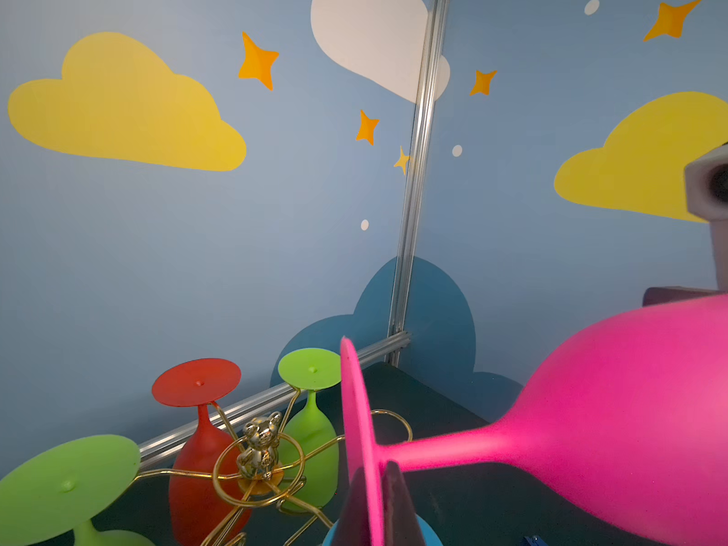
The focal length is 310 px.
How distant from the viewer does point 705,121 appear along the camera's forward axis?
1.574 ft

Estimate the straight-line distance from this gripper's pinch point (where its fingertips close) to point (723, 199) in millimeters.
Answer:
218

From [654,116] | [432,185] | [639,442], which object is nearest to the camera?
[639,442]

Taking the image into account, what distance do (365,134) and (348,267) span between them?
10.97 inches

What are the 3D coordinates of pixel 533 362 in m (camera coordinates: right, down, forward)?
(0.394, 0.197, 0.683)

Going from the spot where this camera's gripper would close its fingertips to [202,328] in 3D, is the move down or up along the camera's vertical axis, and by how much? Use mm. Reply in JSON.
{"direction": "down", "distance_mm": 32}

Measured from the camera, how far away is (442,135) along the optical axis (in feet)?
2.566

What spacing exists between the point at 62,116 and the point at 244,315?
1.108ft

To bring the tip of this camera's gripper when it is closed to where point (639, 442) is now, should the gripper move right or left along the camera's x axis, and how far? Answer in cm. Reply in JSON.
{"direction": "right", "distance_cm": 7.6}

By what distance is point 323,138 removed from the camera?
2.037 feet

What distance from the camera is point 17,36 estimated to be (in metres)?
0.340

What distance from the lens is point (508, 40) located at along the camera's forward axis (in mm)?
662

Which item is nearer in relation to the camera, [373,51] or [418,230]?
[373,51]

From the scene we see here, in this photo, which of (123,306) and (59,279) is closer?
(59,279)

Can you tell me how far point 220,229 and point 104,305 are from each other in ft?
0.599

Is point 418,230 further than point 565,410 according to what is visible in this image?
Yes

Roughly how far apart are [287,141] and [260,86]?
8.3 cm

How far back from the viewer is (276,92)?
53.4cm

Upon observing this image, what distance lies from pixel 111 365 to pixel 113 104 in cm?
32.3

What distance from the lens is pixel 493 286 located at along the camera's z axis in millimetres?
732

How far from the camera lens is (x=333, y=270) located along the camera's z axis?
28.38 inches

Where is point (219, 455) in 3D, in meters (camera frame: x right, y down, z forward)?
(-0.140, 0.166, 0.288)

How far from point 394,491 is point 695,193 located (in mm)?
217

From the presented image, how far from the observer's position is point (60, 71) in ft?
1.193

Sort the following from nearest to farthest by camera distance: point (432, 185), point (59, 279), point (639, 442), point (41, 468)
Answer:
point (639, 442) < point (41, 468) < point (59, 279) < point (432, 185)

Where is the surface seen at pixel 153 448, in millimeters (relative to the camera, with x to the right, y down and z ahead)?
(-333, 260, 475)

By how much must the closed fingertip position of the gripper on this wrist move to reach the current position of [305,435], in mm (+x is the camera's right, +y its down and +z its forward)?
(-67, 110, 240)
